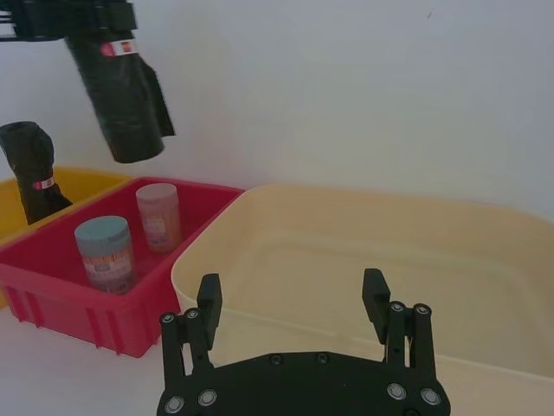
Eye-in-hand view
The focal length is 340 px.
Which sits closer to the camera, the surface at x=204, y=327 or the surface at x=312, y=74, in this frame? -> The surface at x=204, y=327.
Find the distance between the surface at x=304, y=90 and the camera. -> 40.5 cm.
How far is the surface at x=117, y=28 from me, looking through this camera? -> 24.8 cm.
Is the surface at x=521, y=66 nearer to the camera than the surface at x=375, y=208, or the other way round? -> The surface at x=521, y=66.
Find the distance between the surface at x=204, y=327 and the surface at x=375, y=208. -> 33.2 cm.
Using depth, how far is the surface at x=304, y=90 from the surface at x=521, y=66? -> 21.9 cm.
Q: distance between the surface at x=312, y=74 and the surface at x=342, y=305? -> 26.1 cm.
